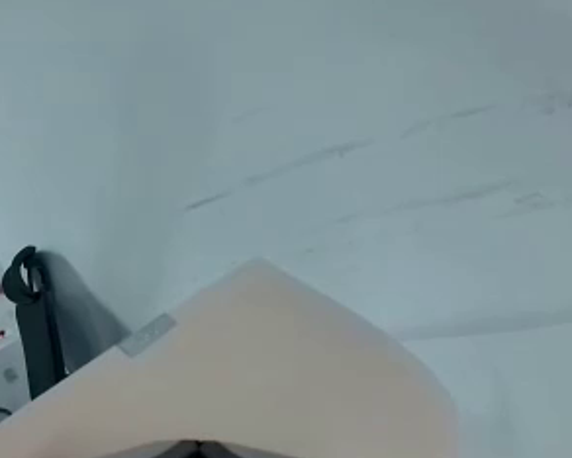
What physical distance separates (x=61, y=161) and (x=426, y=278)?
2.875 feet

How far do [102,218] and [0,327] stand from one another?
919mm

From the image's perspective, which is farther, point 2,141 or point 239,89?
point 2,141

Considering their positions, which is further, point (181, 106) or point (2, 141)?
point (2, 141)

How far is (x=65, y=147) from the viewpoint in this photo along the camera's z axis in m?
0.639

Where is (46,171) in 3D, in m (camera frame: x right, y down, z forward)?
(-0.672, -0.202, 0.680)

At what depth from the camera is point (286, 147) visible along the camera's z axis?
1.630 ft

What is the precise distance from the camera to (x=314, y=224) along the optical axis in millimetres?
506

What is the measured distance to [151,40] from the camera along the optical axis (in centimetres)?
51.7

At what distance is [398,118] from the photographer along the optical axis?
17.34 inches

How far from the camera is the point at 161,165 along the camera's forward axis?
1.871ft

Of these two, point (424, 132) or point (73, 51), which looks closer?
point (424, 132)

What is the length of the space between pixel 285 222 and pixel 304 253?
6.3cm

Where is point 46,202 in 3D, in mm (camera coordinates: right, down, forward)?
(-707, -113, 709)

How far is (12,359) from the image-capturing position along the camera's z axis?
0.818 meters

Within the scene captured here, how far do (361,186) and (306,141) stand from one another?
0.110 m

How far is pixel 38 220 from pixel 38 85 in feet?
1.392

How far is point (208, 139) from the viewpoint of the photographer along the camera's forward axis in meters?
0.531

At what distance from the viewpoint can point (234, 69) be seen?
0.492m

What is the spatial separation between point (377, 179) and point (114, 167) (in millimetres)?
542

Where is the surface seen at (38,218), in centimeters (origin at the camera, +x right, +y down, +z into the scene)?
(-77.8, -7.0, 73.9)

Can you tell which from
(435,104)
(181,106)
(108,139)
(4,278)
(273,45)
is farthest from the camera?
(4,278)

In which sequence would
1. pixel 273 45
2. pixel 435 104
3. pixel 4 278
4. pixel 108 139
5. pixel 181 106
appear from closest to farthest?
pixel 435 104 < pixel 273 45 < pixel 181 106 < pixel 108 139 < pixel 4 278
